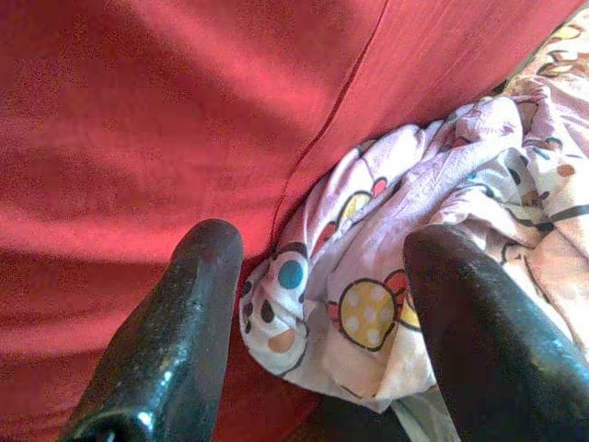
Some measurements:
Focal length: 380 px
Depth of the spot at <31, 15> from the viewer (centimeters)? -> ~8.6 cm.
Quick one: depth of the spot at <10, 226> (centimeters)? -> ~12.5 cm.
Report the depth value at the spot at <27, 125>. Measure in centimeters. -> ~10.6 cm.
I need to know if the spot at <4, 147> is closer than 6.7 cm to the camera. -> No.
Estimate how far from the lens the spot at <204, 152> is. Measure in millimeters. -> ~169 mm.
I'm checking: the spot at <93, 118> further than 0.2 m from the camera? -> No.
